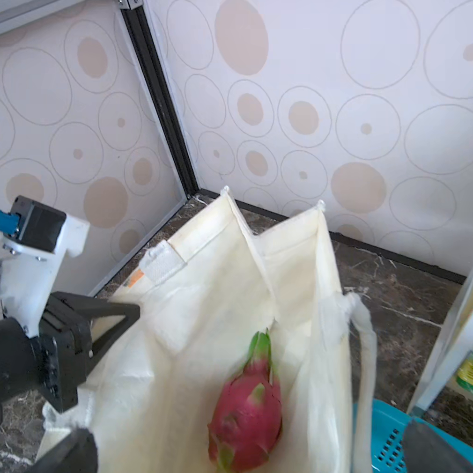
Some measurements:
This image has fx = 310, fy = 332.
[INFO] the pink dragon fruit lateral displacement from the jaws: 0.2 cm left.
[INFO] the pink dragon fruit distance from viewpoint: 36.2 cm.
